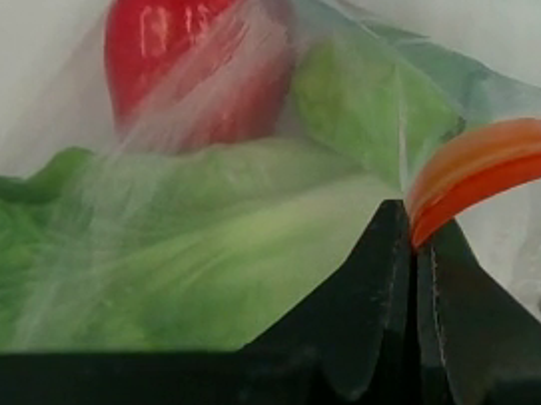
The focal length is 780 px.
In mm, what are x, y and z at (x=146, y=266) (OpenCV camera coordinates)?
(-41, 21, 283)

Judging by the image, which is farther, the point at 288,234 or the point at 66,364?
the point at 288,234

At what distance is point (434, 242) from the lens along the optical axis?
0.118 metres

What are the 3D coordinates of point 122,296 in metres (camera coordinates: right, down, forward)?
(-0.049, 0.031, 0.282)

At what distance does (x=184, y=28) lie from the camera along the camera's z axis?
315 millimetres

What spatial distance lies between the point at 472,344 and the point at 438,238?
0.041 metres

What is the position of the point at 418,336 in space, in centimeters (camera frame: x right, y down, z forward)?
(1.7, 1.5, 8.9)

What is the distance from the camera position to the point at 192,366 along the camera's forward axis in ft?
0.121

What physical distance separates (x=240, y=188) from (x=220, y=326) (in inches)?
1.96

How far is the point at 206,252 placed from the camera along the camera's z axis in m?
0.277

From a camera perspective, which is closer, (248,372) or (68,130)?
(248,372)

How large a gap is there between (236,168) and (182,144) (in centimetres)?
2.7

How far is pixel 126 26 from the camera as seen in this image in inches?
12.51

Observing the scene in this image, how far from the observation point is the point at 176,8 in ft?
1.035

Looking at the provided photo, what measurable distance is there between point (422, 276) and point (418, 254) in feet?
0.037

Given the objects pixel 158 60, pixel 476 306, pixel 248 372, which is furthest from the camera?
pixel 158 60

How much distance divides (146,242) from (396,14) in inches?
6.58

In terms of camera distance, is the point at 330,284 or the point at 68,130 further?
the point at 68,130

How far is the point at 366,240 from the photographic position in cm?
12.2

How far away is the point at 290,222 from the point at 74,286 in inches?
3.08

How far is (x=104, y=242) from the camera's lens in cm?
29.3

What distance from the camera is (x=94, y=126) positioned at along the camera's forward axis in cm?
35.7

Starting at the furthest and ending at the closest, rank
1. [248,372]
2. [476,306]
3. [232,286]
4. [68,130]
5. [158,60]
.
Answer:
[68,130] > [158,60] > [232,286] > [476,306] > [248,372]
